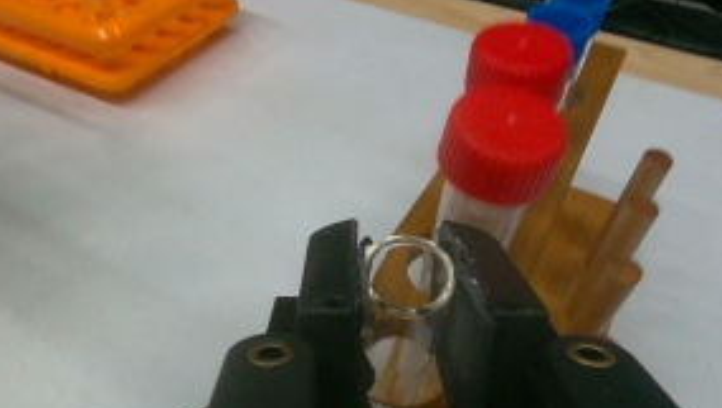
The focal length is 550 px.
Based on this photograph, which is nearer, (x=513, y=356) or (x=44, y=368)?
(x=513, y=356)

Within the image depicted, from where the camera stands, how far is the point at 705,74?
41.4 centimetres

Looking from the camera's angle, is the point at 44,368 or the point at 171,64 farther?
the point at 171,64

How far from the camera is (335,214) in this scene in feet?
0.87

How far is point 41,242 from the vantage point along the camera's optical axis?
245mm

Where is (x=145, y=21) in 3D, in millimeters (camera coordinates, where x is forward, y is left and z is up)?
(310, 120, 102)

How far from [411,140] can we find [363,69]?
0.08 metres

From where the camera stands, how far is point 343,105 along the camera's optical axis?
1.091 feet

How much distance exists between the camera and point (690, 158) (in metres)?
0.31

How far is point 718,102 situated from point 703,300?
0.561 feet

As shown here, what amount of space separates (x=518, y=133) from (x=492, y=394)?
0.145ft

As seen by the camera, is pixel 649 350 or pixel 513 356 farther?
pixel 649 350

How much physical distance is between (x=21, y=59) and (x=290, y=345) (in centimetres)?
34.8

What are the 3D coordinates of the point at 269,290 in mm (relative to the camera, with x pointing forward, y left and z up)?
(230, 39, -36)

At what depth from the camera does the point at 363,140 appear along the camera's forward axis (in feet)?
1.01

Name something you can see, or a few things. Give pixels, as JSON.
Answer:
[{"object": "open glass tube", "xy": [409, 280]}]

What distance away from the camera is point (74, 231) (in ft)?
0.82

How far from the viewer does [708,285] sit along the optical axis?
0.24m
